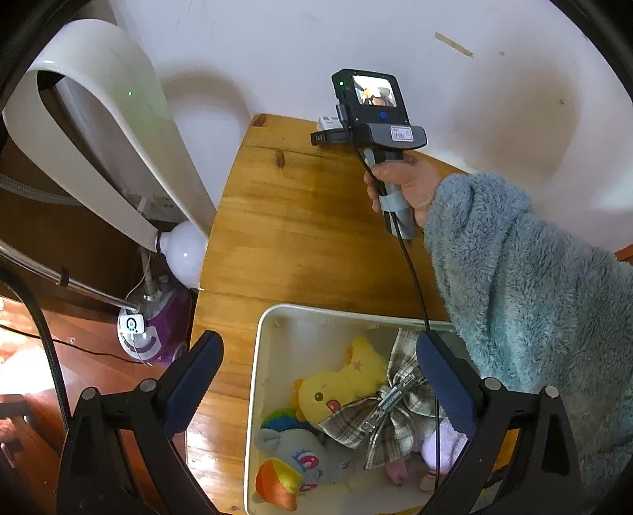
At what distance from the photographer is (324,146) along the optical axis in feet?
1.26

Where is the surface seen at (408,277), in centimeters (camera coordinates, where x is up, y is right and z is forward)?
(-2.1, 13.9, 34.2)

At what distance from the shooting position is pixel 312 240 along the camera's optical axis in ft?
1.08

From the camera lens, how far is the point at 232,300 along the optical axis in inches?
10.97

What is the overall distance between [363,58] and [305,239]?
0.965 feet

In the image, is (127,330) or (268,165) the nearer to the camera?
(268,165)

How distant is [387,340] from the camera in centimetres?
26.0

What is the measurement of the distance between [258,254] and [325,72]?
0.30 metres

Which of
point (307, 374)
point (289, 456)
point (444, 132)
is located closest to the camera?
point (289, 456)

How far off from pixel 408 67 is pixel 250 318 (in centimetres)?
42.2

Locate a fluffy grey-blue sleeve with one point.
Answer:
[522, 285]

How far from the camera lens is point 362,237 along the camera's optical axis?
34.6 centimetres

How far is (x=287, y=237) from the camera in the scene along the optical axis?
0.32 m

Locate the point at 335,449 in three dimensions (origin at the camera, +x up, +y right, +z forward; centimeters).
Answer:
(-20.6, 2.4, 21.2)

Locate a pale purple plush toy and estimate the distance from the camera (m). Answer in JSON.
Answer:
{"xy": [442, 443], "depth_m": 0.186}

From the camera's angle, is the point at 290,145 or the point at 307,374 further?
the point at 290,145

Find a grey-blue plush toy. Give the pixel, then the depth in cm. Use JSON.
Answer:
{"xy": [300, 452], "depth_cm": 18.6}

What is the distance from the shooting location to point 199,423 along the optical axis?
0.22 meters

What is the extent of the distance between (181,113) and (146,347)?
58.1cm

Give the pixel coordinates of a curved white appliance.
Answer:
(99, 118)

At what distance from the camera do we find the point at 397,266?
1.127 feet

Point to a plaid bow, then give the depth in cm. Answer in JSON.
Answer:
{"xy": [388, 412], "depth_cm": 20.2}

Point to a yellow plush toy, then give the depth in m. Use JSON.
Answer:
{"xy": [340, 388], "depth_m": 0.222}
